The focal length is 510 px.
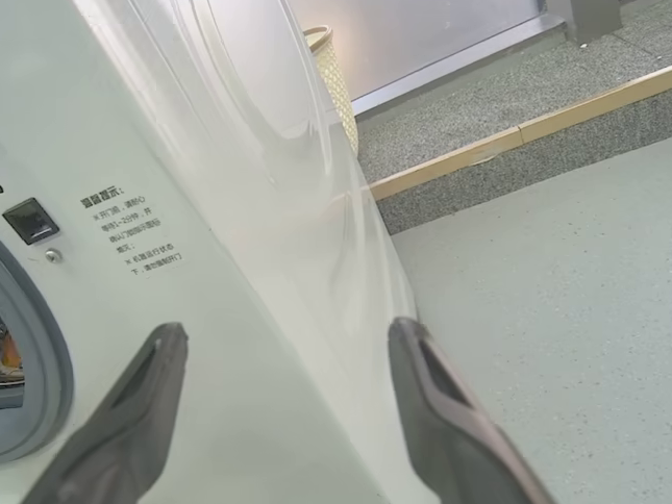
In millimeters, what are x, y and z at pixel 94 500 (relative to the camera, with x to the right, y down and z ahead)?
(-32, 33, 65)

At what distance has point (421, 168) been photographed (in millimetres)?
921

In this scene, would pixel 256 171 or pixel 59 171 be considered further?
pixel 256 171

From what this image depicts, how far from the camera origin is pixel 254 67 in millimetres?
366

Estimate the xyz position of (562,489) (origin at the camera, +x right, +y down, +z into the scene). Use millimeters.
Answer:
(220, 233, 514)

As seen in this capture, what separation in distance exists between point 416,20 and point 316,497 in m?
1.00

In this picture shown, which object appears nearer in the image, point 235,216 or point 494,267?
point 235,216

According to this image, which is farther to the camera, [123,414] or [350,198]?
[350,198]

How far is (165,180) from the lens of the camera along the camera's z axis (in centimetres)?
22.3

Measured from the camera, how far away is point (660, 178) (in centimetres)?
82.4

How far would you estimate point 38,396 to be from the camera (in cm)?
33.8

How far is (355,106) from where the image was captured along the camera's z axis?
1.16 meters

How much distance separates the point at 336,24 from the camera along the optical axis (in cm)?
109.1

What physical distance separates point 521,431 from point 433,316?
23.5 centimetres

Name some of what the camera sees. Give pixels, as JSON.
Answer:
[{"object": "wicker container", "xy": [337, 83]}]

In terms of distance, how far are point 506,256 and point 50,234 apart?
704 millimetres

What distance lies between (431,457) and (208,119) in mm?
224

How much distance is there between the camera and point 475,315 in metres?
0.75
